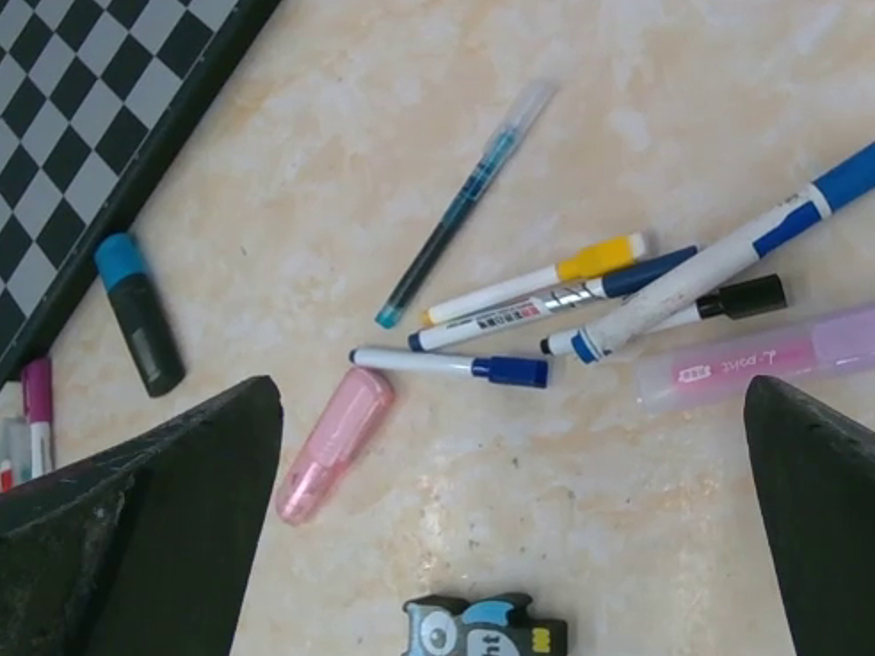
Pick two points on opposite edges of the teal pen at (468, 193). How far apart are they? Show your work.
Physical size ≈ 14.3 cm
Edge pixels: (379, 325), (545, 81)
Apparent size = √((545 - 379)² + (325 - 81)²) = 295 px
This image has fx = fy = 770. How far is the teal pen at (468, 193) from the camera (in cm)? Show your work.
Depth = focal length · physical size / apparent size = 770 · 14.3 / 295 = 37.3 cm
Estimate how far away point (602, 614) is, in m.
0.312
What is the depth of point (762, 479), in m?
0.139
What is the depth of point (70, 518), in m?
0.080
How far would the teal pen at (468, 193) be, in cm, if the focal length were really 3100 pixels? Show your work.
Depth = focal length · physical size / apparent size = 3100 · 14.3 / 295 = 150.3 cm
